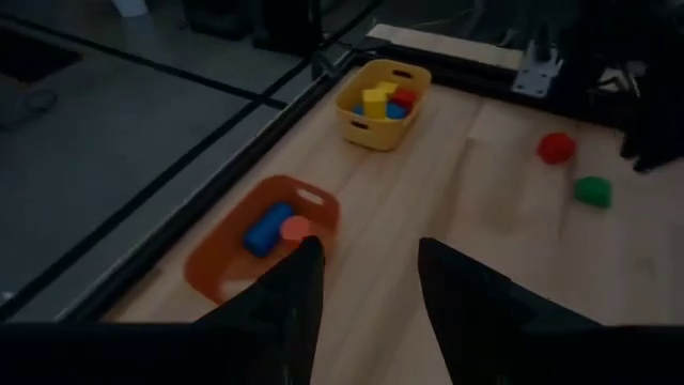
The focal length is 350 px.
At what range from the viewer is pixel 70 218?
1.529m

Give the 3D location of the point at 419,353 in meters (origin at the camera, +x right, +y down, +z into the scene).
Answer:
(0.069, 0.144, 0.315)

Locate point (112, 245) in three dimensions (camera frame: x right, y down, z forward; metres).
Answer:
(-0.963, 0.206, 1.424)

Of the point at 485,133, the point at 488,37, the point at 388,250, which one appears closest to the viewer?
the point at 388,250

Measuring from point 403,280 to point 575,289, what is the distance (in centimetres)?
17.5

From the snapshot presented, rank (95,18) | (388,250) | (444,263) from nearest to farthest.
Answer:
(444,263) → (388,250) → (95,18)

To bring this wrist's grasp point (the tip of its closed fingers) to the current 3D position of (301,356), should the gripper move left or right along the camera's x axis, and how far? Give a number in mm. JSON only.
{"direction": "left", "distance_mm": 19}

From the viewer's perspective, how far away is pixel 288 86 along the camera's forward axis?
2.193 m

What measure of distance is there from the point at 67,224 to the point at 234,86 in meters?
1.204

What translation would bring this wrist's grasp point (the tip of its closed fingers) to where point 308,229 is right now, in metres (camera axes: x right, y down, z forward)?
(-0.045, 0.013, 0.226)

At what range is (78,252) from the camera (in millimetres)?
1410

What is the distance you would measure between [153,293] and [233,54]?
250.1 centimetres

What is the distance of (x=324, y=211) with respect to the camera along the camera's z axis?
385 mm

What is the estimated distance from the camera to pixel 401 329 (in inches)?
12.98

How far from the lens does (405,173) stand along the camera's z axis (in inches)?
18.36

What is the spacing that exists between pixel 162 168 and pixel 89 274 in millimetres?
596

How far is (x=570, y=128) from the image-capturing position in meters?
0.518

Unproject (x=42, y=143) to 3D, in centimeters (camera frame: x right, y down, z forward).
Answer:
(-166.3, -28.6, 188.2)

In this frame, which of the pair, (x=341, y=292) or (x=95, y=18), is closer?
(x=341, y=292)

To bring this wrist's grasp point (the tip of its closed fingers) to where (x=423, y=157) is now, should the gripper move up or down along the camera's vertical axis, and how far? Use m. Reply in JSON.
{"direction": "up", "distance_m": 0.073}

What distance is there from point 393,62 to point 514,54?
11.09 inches

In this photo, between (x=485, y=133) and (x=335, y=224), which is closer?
(x=335, y=224)

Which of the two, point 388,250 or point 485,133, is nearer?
point 388,250

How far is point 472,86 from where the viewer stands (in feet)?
1.907

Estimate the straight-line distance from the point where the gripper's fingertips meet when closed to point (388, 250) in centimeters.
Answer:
28.4

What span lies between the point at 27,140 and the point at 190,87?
923 millimetres

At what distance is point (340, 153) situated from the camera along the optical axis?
0.498m
